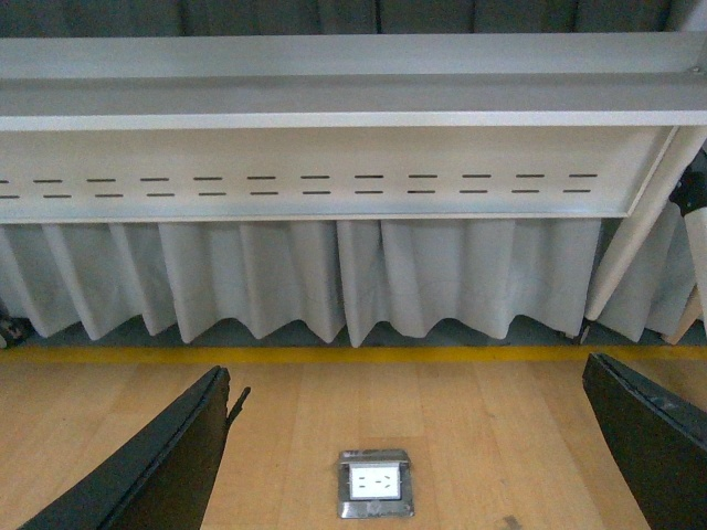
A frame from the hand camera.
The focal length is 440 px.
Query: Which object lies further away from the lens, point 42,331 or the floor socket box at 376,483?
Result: The farther one is point 42,331.
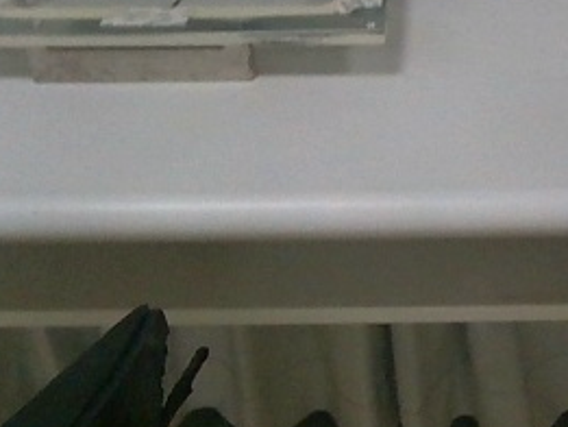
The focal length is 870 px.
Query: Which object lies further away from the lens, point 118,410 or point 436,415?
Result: The farther one is point 436,415.
